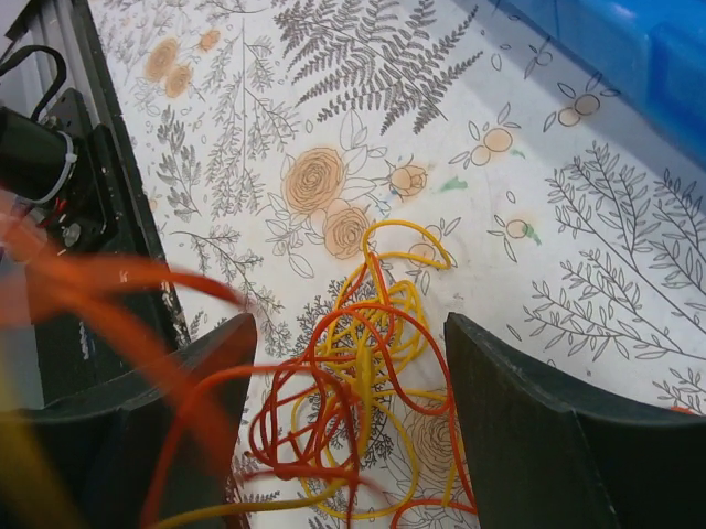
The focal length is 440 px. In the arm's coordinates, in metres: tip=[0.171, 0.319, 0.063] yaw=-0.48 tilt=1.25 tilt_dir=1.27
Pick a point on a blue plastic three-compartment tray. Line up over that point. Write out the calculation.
Blue plastic three-compartment tray: pixel (645, 44)
Spot straight below the gripper: (402, 344)
Offset right in the image ≈ 0.100 m
Offset up in the image ≈ 0.069 m
Image right, in the arm's axes = (cos(yaw), sin(yaw)) = (cos(-0.48), sin(-0.48)) = (0.887, -0.462)
Image up, in the arm's axes = (-sin(yaw), cos(yaw)) = (0.462, 0.887)
Move = offset right * image right + offset up * image up = 0.100 * (0.887, -0.462) + 0.069 * (0.462, 0.887) = (0.121, 0.015) m
Target = tip + move = (0.171, 0.319) + (0.121, 0.015) = (0.292, 0.334) m
Length of the move = sqrt(0.121^2 + 0.015^2) = 0.122 m
Lined up to begin with (within 0.02 m)? 0.122 >= 0.02, so no
